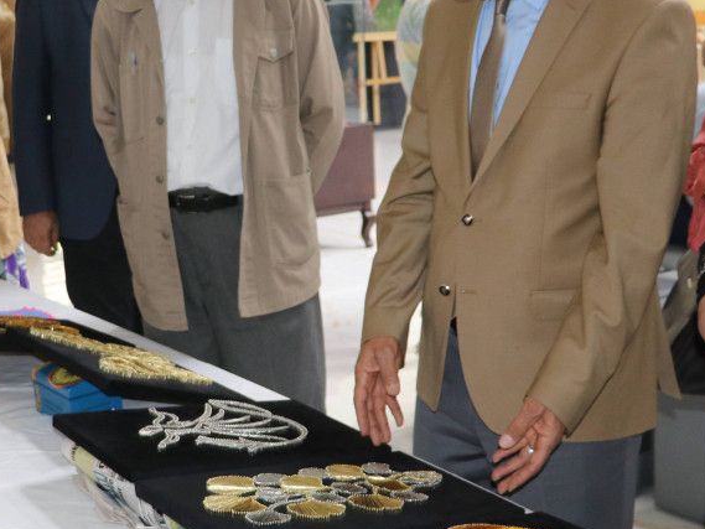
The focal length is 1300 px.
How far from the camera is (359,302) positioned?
591 centimetres

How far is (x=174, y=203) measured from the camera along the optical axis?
269 centimetres

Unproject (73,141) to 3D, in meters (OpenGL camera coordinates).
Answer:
(-0.67, 0.29, -3.08)

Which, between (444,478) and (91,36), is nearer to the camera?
(444,478)

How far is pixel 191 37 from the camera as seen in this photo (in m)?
2.67

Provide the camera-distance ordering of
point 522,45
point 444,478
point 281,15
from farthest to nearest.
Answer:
point 281,15 > point 522,45 > point 444,478

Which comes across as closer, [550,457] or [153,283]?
[550,457]

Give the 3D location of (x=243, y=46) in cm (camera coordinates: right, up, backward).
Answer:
(-22, 44, -263)

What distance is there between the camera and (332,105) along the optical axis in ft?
9.09

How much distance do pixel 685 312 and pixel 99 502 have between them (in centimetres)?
153

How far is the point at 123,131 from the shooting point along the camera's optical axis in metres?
2.73

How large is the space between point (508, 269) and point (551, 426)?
0.77 feet

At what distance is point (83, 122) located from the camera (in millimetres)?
3090

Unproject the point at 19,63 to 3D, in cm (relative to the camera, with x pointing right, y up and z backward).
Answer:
(-82, 49, -314)

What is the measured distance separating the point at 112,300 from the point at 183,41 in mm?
755

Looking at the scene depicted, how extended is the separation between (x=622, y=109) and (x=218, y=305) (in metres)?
1.20

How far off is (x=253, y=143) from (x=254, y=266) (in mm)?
251

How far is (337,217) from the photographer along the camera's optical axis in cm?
844

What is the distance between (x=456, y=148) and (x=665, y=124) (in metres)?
0.30

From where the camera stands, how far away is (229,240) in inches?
105

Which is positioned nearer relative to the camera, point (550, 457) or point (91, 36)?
point (550, 457)

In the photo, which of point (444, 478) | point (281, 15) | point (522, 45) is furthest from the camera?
point (281, 15)

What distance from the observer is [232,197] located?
8.74ft
